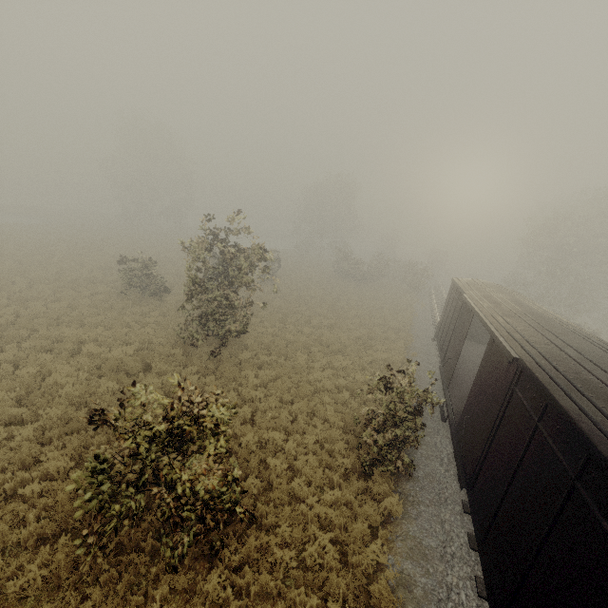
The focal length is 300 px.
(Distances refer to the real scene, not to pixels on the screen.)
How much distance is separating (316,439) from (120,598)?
659 centimetres

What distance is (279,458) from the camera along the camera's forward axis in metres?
9.52

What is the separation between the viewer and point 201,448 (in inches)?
254

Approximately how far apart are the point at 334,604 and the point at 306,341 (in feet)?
39.9

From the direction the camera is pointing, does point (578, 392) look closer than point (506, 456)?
Yes

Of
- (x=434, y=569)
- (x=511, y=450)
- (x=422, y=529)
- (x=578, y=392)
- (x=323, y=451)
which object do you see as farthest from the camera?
(x=323, y=451)

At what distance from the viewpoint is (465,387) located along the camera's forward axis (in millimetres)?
12602

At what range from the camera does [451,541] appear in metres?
7.43

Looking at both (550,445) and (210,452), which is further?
(210,452)

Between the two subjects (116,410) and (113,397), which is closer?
(116,410)

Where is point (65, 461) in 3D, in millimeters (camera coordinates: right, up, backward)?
(-6168, -4059, -7848)

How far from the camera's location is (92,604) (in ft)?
18.5

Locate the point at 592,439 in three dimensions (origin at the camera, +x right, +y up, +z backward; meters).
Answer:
(3.63, -1.71, -3.83)

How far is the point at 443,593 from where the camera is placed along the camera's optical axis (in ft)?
20.9

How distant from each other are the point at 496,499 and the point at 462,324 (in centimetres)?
783

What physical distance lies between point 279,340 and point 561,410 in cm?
1348

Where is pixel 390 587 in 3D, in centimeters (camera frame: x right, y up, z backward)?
(185, -604, -647)

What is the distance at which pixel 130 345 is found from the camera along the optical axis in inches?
583

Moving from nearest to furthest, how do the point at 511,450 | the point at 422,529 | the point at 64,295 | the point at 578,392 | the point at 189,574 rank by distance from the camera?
the point at 578,392
the point at 511,450
the point at 189,574
the point at 422,529
the point at 64,295
